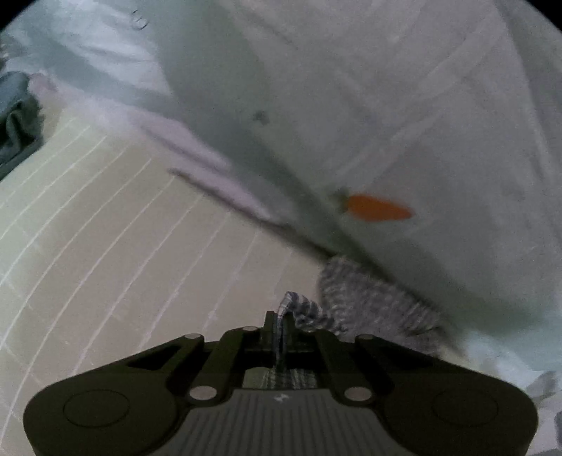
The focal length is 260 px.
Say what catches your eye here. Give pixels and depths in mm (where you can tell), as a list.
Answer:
- grey checked shirt (369, 298): 279 mm
- pale green gridded mat (123, 246): 216 mm
- folded teal garment (16, 119)

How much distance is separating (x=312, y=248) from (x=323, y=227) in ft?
0.142

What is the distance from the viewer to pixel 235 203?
299 millimetres

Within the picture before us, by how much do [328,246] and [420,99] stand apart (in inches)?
7.69

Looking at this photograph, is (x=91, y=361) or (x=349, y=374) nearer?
(x=349, y=374)

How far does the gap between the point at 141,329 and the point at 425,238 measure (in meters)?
0.262

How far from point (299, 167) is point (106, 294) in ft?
0.679

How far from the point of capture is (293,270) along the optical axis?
11.55 inches

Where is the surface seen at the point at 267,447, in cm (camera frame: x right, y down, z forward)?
(-0.4, 3.9, 4.1)

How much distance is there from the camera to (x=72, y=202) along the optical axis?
0.668 feet

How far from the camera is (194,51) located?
7.05 inches

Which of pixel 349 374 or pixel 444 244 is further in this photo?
pixel 444 244

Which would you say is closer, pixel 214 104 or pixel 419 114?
pixel 419 114

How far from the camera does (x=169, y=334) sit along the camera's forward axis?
20.1 centimetres

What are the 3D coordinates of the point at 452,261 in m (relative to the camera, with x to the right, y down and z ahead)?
(0.161, 0.013, 0.218)

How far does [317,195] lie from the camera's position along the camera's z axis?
0.241m

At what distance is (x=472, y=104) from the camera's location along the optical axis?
11.3 centimetres

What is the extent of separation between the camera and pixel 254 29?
0.470 feet
